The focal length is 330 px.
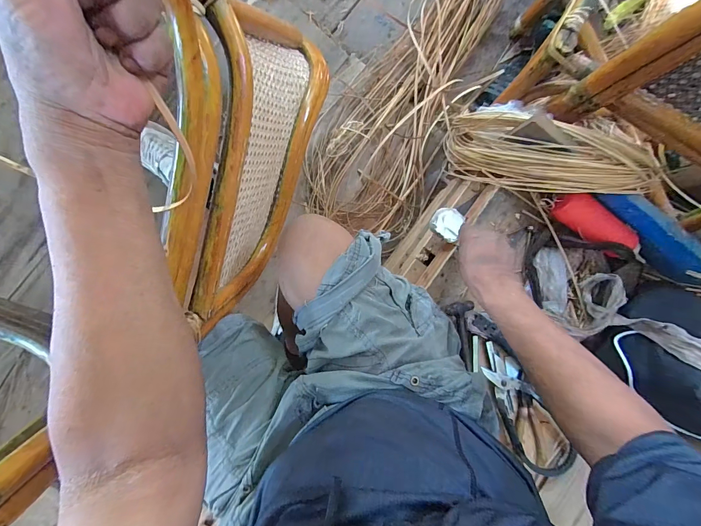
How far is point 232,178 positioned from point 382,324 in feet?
0.81

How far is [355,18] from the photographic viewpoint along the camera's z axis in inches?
32.92

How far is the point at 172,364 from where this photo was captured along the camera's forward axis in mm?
223

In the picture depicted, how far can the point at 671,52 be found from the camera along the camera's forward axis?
1.236 feet

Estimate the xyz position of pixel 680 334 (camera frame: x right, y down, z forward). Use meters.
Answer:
(0.440, 0.095, 0.442)

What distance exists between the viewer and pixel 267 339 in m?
0.55

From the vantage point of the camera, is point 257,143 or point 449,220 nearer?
point 257,143

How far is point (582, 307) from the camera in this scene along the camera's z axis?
0.55 metres

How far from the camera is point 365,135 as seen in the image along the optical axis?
0.75 meters

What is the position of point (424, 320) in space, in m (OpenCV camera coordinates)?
(0.098, 0.076, 0.440)

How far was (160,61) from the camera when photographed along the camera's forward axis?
0.21 meters

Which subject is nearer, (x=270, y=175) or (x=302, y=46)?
(x=270, y=175)

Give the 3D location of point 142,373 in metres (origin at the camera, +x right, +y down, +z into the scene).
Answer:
(-0.133, 0.071, 0.213)

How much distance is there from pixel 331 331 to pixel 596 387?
0.28 m

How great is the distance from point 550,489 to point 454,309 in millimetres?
355

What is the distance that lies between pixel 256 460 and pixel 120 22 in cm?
42.8

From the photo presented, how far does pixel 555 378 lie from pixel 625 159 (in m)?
0.34

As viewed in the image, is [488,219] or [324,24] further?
[324,24]

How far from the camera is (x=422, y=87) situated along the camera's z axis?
31.50 inches

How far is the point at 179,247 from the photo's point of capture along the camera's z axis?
14.10 inches

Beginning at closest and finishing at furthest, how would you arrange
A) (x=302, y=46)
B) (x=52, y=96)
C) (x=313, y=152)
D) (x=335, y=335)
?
(x=52, y=96) → (x=335, y=335) → (x=302, y=46) → (x=313, y=152)

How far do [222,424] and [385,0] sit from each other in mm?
1002

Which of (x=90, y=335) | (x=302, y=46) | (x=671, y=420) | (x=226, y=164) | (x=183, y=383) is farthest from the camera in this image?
(x=302, y=46)
